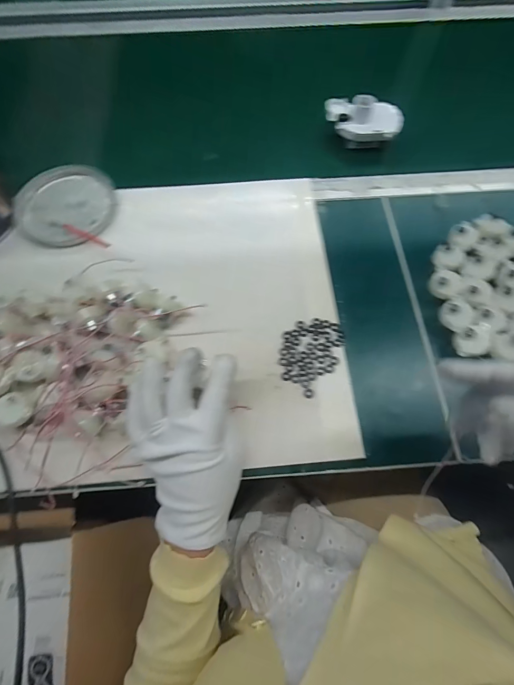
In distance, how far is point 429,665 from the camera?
19.5 centimetres

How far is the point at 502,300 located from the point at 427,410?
0.150m

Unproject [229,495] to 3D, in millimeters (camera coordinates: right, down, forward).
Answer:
(-25, 137, 284)

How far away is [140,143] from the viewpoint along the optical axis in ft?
1.609

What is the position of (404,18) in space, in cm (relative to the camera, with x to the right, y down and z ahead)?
(30.4, -67.1, 65.0)

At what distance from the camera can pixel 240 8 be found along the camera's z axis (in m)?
0.670

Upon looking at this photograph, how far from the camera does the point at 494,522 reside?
0.871 meters

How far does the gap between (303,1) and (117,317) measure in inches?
32.32

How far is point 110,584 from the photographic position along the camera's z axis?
1.126ft

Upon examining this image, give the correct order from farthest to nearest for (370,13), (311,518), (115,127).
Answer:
(370,13) > (115,127) > (311,518)

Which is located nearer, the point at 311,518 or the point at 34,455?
the point at 34,455

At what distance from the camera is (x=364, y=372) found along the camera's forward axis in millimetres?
352

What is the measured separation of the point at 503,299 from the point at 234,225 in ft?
1.081

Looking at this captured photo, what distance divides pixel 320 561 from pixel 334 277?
1.008 feet

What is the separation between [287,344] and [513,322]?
0.793ft

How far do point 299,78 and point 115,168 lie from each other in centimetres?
58.5

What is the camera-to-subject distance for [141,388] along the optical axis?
10.95 inches

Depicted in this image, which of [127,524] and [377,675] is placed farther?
[127,524]

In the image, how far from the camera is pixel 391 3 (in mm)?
647

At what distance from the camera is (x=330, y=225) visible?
16.47 inches

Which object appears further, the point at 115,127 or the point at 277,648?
the point at 115,127

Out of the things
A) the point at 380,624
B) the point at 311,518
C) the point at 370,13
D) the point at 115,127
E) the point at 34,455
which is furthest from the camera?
the point at 370,13

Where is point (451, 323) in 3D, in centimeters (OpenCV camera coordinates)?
(21.3, -2.1, 34.6)
